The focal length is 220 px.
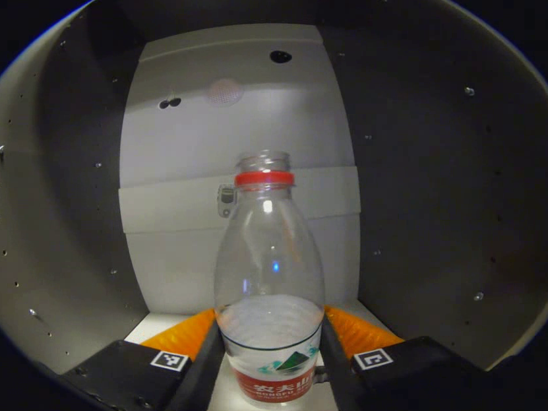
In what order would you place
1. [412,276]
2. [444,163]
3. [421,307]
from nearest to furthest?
[444,163], [421,307], [412,276]

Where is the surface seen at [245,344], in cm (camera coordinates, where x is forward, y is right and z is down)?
(8.7, -1.4, 8.1)

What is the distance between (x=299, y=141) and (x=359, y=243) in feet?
0.619

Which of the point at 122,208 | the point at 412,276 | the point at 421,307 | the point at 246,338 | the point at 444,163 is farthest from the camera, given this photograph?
the point at 122,208

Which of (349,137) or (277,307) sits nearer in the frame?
(277,307)

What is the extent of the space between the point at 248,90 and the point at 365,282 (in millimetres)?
369

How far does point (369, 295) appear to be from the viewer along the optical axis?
259 millimetres

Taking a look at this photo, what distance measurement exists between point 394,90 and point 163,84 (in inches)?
13.03

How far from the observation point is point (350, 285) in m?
0.296

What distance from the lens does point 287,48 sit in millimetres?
277

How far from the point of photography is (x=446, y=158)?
4.57 inches

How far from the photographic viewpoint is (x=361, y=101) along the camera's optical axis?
230 millimetres

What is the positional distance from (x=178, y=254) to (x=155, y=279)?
0.218 feet

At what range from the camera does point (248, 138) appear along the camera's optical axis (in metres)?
0.274

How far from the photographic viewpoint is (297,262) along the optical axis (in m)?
0.096

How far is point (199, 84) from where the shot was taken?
10.40 inches

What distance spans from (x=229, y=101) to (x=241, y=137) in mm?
71

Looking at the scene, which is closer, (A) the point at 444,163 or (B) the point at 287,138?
(A) the point at 444,163

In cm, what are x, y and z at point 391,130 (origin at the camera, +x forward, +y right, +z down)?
(18.4, 12.3, -8.9)

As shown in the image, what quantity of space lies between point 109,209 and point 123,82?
24.5 cm

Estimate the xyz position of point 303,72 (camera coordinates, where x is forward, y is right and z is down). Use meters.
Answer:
(0.280, 0.049, -0.246)

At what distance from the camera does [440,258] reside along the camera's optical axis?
0.129 metres

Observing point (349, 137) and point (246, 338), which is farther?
point (349, 137)
